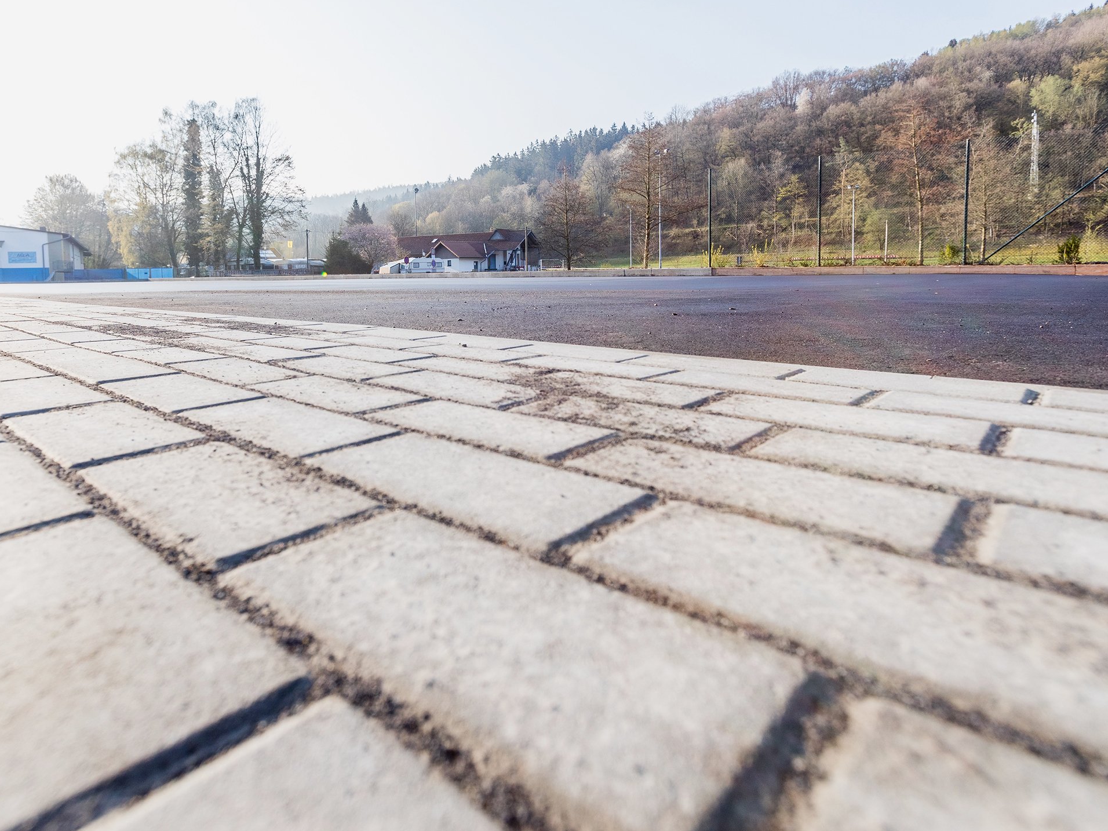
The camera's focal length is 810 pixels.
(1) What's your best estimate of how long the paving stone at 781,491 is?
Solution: Around 18.5 cm.
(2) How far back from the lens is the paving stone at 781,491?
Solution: Around 39.0 cm.
